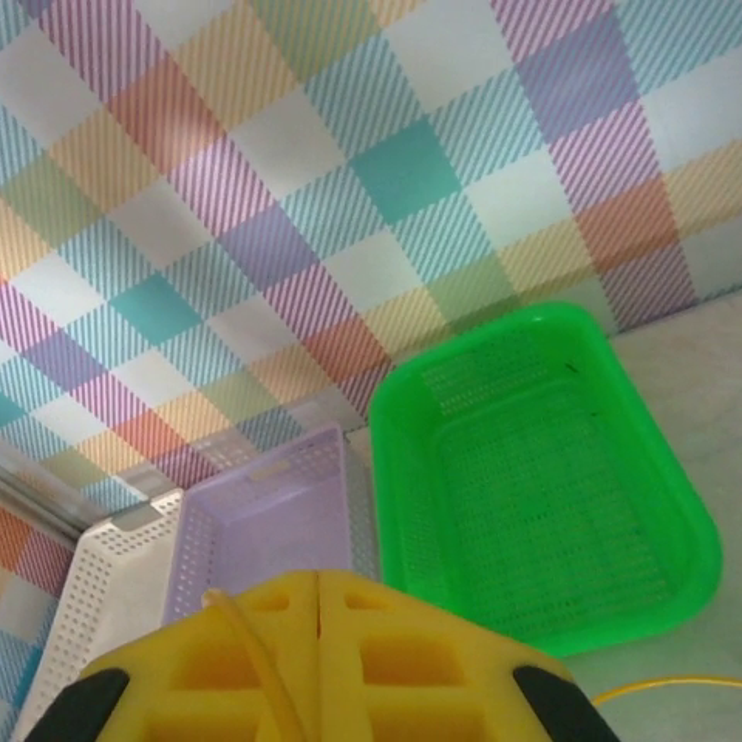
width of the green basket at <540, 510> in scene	26.7 cm.
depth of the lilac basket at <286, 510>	82.9 cm.
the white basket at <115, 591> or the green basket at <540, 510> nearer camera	The green basket.
